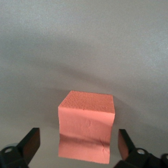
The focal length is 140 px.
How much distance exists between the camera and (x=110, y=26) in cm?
16.4

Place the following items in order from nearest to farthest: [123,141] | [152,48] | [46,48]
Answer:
1. [123,141]
2. [152,48]
3. [46,48]

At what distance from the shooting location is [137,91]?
0.18m

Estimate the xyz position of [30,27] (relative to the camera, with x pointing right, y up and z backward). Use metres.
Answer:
(-0.069, 0.074, -0.180)

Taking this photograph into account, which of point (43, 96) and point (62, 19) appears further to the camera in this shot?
point (43, 96)

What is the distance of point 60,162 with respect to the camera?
0.22 m

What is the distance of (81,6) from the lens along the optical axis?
0.16 metres

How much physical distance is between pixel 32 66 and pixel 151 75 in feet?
0.53

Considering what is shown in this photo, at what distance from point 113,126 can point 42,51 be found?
0.470 feet

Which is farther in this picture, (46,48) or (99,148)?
(46,48)

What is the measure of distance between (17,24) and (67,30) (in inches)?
2.72

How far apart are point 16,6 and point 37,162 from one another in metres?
0.24

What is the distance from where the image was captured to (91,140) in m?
0.14

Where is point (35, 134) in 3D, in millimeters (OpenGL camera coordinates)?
(-49, -51, -139)

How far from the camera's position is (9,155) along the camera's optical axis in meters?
0.10

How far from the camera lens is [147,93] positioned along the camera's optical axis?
0.575 feet

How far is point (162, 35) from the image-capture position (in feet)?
0.52
